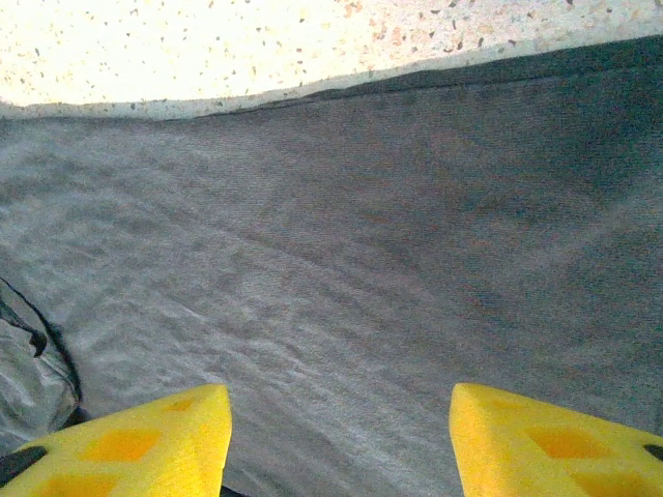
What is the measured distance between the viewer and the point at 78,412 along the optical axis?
34.2cm

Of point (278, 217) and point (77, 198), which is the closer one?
point (278, 217)

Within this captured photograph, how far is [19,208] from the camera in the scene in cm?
29.1

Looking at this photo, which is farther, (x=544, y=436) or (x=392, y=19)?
(x=392, y=19)

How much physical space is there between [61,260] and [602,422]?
32.3cm

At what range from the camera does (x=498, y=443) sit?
0.067 metres

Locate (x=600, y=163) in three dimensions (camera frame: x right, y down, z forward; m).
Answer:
(0.083, -0.028, 0.125)

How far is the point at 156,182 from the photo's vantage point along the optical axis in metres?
0.217

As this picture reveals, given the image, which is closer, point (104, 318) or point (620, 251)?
point (620, 251)

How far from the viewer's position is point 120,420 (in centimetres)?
7.2

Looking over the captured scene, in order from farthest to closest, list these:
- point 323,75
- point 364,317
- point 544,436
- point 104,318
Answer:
point 104,318, point 364,317, point 323,75, point 544,436

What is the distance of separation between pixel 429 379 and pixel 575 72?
0.126m

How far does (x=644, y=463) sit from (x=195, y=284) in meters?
0.209

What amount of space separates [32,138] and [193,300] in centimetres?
15.4

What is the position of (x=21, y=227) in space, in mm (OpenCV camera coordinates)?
(-231, -19, 298)

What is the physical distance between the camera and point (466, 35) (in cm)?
13.1

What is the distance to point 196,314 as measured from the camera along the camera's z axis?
0.234 meters

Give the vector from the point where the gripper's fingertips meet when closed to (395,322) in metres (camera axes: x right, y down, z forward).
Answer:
(0.025, -0.004, 0.082)

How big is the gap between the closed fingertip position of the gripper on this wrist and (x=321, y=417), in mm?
130

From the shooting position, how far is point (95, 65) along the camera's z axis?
213 mm

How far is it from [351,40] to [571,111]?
0.259ft

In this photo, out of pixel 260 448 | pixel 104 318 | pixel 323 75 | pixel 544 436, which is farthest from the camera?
pixel 104 318

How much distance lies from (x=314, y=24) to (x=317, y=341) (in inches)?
5.41

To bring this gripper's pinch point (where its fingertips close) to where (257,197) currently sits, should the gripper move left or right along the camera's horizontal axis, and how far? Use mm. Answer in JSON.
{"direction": "left", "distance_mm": 37}

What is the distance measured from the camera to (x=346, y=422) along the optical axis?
0.205 meters

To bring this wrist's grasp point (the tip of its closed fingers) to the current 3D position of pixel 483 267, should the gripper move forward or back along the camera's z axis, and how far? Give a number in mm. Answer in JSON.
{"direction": "forward", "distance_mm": 58}

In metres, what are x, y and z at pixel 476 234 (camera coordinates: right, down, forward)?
(0.052, -0.007, 0.148)
